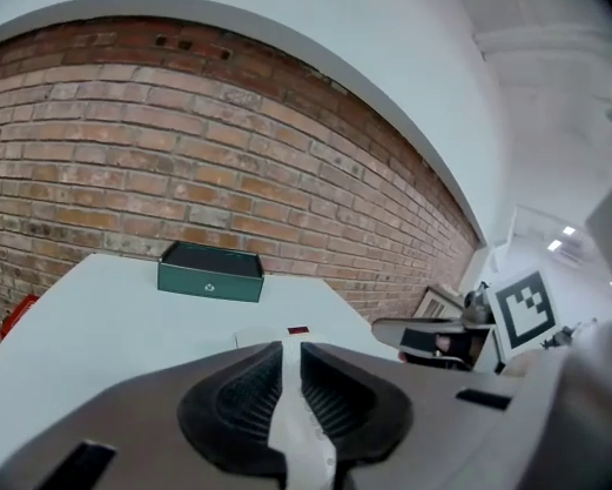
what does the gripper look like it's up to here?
tabletop manipulation, likely picking something up
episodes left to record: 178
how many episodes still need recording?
178 episodes
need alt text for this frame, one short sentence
A wrist camera view of a black-fingered gripper over a white table with a dark green box near a brick wall.
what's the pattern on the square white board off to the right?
black and white fiducial marker
Point x=444, y=263 — depth? (Unit: cm) Answer in a sentence.
The depth is 141 centimeters.
Which object has the greater depth, the brick wall @ x=153, y=154 or point x=320, y=276? Answer in a sentence.
The farther one is point x=320, y=276.
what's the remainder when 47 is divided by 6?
5
Is point x=253, y=241 less than 80 centimeters away from where the picture was taken?
Yes
